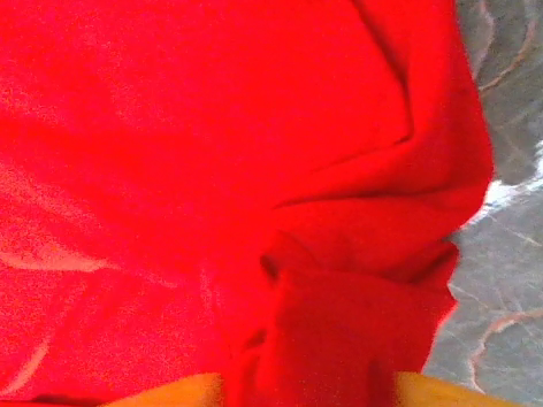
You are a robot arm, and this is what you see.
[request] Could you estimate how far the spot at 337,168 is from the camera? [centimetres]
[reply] 12.0 cm from the camera.
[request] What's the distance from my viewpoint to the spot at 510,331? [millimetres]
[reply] I'd estimate 135 mm.
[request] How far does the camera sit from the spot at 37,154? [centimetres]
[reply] Somewhere near 14.8 cm.
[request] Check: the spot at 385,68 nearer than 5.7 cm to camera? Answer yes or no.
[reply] No.
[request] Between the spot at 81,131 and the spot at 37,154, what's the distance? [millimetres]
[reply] roughly 17 mm
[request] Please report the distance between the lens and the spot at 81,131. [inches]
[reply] Its depth is about 5.7 in.
